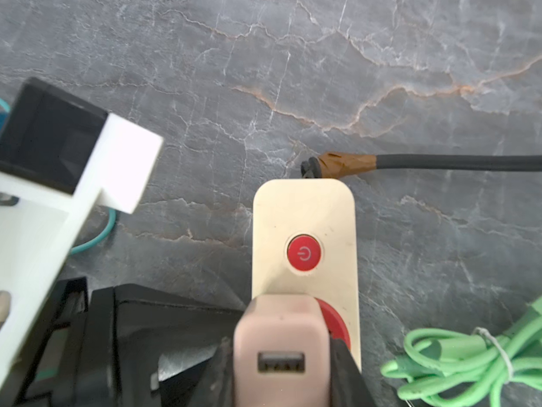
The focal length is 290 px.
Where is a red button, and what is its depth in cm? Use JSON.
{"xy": [305, 248], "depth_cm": 12.8}
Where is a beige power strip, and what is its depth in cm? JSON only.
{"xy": [299, 206], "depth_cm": 13.1}
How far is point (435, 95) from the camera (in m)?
0.167
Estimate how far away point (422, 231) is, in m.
0.159
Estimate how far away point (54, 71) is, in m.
0.223
